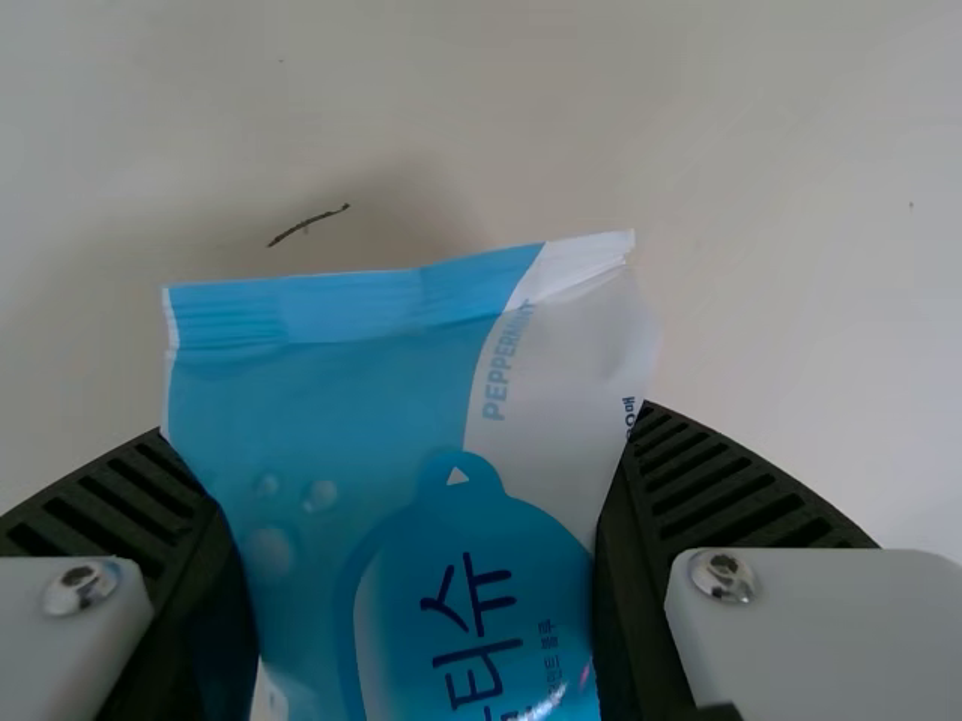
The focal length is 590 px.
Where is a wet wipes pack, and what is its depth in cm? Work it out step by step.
Location: (376, 361)
Opposite edges: (196, 476), (614, 476)
Apparent size = 614 − 196 = 418 px
True size ≈ 6.4 cm
Distance = focal length × true size / apparent size = 590 × 6.4 / 418 = 9.0 cm
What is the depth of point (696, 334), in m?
0.171
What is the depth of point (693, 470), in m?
0.092
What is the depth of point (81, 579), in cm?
6.5
